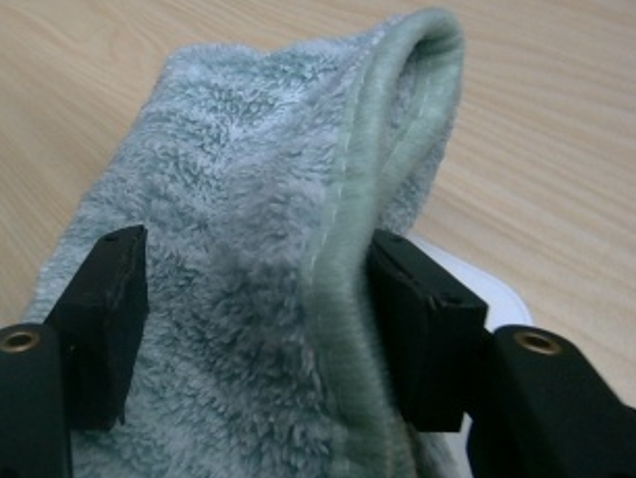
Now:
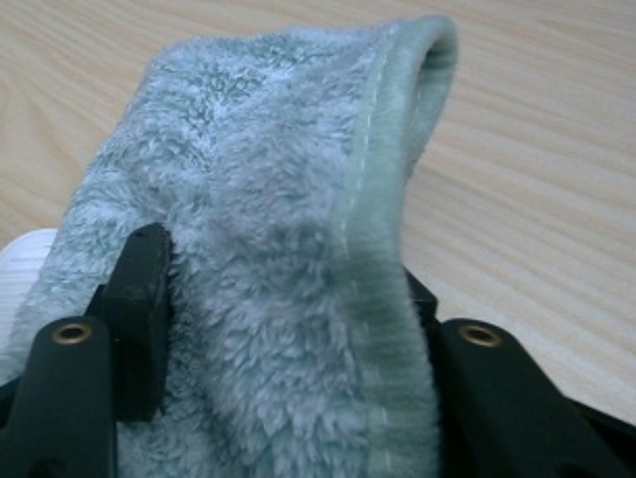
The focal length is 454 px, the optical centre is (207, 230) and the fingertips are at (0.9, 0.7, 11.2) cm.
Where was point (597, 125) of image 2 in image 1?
out of view
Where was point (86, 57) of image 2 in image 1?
[227, 27]
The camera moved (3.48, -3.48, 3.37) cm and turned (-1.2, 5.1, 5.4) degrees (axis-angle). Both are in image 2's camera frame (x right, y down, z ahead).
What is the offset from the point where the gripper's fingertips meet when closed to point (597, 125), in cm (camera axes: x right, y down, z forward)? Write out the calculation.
Same point in image 1: out of view, so can't triangulate
Depth ≈ 15.9 cm
Right of the camera = (x - centre x) * depth / focal length = (597 - 207) * 15.9 / 454 = 13.7 cm
Down from the camera = (y - centre y) * depth / focal length = (125 - 230) * 15.9 / 454 = -3.7 cm
From the fingertips = (right, down, depth) - fingertips = (13.7, -3.7, 15.9) - (0.9, 0.7, 11.2) = (12.8, -4.4, 4.7) cm
Between the fingers? no
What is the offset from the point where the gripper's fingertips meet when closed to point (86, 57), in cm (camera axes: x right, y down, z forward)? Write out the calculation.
Same point in image 1: (227, 27)
Lens distortion: small
Without the rotation = (227, 27) rotated by (1.2, -5.1, -5.4) degrees = (167, 16)
Disparity in x = 167 - 86 = 81 px
Pixels from centre = 167 - 207 = -40 px
Depth = (focal length * move right - pixels from centre * move ahead) / disparity = (454 * 3.48 - (-40) * 3.37) / 81 = (1579.92 - (-134.8)) / 81 = 1714.72 / 81 = 21.2 cm
Right of the camera = (x - centre x) * depth / focal length = (86 - 207) * 21.2 / 454 = -5.7 cm
Down from the camera = (y - centre y) * depth / focal length = (57 - 230) * 21.2 / 454 = -8.1 cm
From the fingertips = (right, down, depth) - fingertips = (-5.7, -8.1, 21.2) - (0.9, 0.7, 11.2) = (-6.6, -8.8, 10.0) cm
Between the fingers? no
